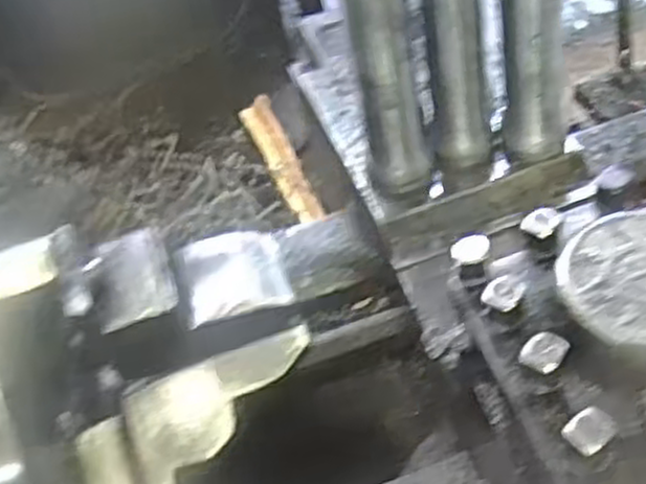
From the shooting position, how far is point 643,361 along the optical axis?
359 mm

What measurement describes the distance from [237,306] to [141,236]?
66mm

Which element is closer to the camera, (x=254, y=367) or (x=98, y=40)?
(x=254, y=367)

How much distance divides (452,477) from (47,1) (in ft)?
7.095

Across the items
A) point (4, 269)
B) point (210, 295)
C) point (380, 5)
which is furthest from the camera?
point (380, 5)

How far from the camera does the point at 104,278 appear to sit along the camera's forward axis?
46.2cm

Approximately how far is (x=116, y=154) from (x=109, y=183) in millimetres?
350

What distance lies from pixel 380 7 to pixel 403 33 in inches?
1.33

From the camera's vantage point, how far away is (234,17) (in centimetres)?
225.2

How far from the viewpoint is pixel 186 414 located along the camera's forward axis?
483mm

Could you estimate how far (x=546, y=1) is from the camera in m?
0.582

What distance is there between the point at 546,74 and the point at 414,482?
1.063 ft

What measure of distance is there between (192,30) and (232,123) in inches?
15.67

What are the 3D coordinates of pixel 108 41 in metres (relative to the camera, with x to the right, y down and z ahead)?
(-0.593, -0.565, 2.421)

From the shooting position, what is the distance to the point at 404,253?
0.653 metres

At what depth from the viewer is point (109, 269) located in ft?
1.531

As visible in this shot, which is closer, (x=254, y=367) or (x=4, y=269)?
(x=4, y=269)

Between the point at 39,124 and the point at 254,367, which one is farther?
the point at 39,124

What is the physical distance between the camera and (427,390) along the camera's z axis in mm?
713

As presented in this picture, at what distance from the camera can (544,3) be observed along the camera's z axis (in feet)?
1.912

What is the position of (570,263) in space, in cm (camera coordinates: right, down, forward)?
(11.9, 1.1, 39.0)

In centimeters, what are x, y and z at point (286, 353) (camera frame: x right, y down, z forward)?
(-2.0, 6.5, 49.1)

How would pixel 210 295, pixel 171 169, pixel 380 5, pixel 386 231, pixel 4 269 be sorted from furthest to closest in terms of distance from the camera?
pixel 171 169
pixel 386 231
pixel 380 5
pixel 210 295
pixel 4 269
